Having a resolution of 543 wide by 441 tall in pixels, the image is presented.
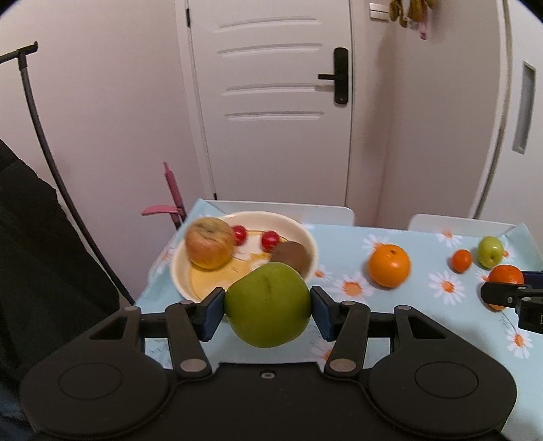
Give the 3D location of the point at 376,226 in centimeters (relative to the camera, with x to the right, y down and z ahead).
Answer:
(63.2, -4.9, 138.8)

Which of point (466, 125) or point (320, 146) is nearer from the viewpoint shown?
point (466, 125)

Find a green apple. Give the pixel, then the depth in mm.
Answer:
(267, 305), 122 mm

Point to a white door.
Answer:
(272, 102)

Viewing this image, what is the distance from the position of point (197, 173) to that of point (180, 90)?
48.9 cm

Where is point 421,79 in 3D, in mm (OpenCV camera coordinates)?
(505, -515, 607)

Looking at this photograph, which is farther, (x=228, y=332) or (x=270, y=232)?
(x=270, y=232)

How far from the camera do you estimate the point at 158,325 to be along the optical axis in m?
0.093

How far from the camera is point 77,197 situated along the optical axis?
23.65 inches

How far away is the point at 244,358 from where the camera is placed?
10.13 inches

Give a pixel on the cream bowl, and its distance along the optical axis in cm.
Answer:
(305,234), 36.7 cm

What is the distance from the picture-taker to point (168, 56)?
2.968 feet

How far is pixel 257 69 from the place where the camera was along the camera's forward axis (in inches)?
39.95

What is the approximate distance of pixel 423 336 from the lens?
3.08 inches

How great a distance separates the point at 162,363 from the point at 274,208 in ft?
0.981

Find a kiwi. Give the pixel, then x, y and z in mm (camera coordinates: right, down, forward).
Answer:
[293, 254], at (31, 25, 327)

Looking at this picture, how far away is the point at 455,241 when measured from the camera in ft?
1.219

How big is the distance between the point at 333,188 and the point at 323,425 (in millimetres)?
1368

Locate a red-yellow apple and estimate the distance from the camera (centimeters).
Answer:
(209, 248), 32.1 centimeters

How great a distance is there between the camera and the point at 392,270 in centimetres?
29.5

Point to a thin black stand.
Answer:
(44, 142)

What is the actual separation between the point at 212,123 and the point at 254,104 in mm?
249

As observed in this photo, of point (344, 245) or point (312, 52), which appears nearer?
point (344, 245)
